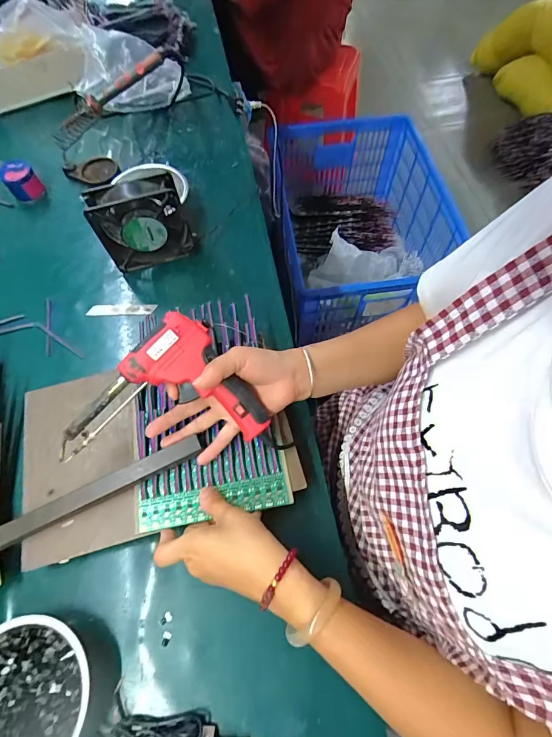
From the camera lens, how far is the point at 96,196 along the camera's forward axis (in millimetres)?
495

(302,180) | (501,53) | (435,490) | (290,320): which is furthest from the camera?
(501,53)

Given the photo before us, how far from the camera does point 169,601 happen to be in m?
0.389

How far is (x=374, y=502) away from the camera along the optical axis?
1.112 ft

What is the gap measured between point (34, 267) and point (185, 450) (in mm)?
423

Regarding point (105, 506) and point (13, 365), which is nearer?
point (105, 506)

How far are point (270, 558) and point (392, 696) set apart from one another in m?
0.136

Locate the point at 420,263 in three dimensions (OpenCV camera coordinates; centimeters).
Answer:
(45.5, -33.2, 119.2)

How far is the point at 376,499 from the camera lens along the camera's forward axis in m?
0.334

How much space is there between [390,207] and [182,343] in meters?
1.188

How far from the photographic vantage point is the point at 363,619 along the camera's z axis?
0.326 meters

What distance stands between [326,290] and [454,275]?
0.546 metres

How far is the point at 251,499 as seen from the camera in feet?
1.304

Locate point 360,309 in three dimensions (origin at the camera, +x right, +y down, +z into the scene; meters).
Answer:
(0.224, -0.158, 1.008)

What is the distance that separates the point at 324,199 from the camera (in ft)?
4.609

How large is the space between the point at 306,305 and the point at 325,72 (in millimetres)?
848

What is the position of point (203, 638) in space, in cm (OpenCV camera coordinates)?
(-7.1, 26.3, 36.7)

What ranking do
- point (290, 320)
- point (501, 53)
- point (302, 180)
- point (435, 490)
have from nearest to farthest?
point (435, 490) < point (290, 320) < point (302, 180) < point (501, 53)

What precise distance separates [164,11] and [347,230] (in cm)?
76.2

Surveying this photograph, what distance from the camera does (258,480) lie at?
0.407 meters

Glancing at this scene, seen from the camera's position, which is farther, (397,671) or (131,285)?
(131,285)

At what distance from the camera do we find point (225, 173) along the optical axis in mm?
659

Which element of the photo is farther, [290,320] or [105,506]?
[290,320]
